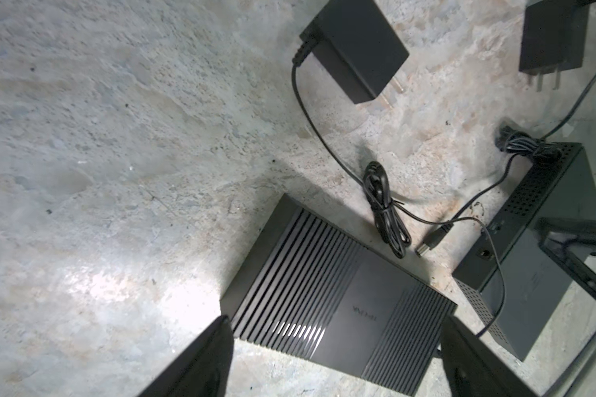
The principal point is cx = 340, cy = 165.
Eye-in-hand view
(1) Position of the barrel plug w.r.t. the fingertips, camera axes x right, y down, z forward, in mm.
Solution: 71, 1, 106
(2) from the fingertips to the ribbed switch, what's the x, y, z offset in mm? axes are x right, y down, z forward.
Solution: -12, -10, 43
(3) State the position of the round port relative to the fingertips of the gripper as x, y, z values in mm, with the camera axes being x right, y down, z forward.
Solution: 122, 9, 122
